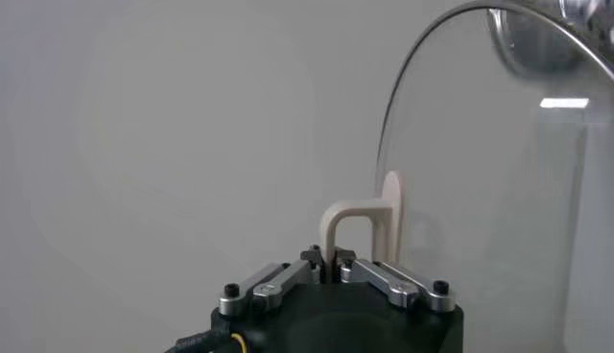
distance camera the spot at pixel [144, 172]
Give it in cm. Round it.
Somewhere near 65 centimeters.
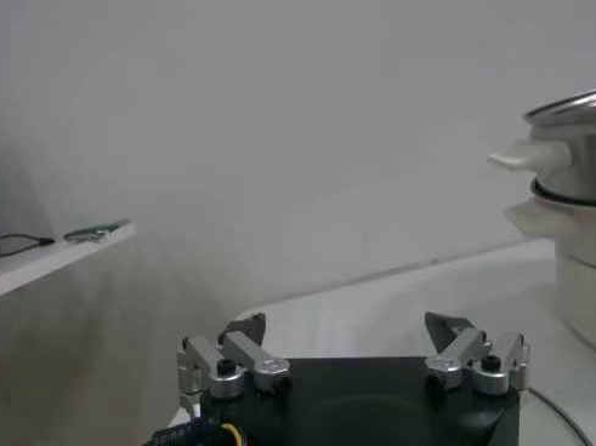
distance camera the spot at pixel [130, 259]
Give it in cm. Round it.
Somewhere near 76 centimeters.
